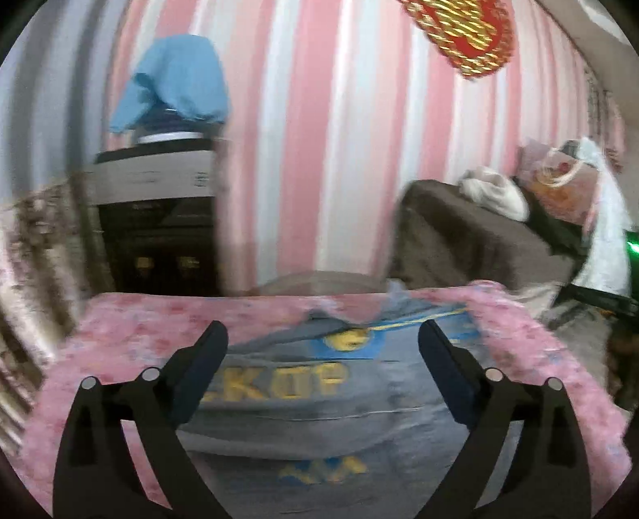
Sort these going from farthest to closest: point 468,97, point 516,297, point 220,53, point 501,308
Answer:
point 468,97
point 516,297
point 220,53
point 501,308

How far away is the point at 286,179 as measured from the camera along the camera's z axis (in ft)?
2.729

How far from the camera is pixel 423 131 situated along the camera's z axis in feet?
2.719

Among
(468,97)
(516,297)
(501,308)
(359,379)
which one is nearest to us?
(359,379)

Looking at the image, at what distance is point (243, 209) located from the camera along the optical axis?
85.1cm

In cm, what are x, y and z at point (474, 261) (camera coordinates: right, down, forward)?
(42.6, 0.8, 59.6)

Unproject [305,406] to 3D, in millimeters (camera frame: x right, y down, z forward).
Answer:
(-15, 163, 245)

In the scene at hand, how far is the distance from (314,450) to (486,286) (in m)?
0.600

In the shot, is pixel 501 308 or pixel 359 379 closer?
pixel 359 379

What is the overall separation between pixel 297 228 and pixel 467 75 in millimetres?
1021

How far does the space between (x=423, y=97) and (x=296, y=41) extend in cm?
51.8

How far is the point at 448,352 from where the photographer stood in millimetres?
83

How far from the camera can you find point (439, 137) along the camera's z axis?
0.848m

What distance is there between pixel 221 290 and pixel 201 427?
0.469 m

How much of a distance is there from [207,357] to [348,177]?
86.2cm

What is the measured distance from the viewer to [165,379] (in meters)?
0.065

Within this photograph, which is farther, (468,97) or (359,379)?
(468,97)

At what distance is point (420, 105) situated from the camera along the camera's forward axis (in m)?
0.775

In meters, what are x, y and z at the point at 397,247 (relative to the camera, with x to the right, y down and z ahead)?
(0.324, -0.049, 1.009)

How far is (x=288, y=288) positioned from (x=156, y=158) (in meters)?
0.628

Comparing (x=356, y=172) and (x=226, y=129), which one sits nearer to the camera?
(x=226, y=129)

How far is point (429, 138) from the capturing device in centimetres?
84.6

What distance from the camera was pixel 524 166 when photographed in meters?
0.915
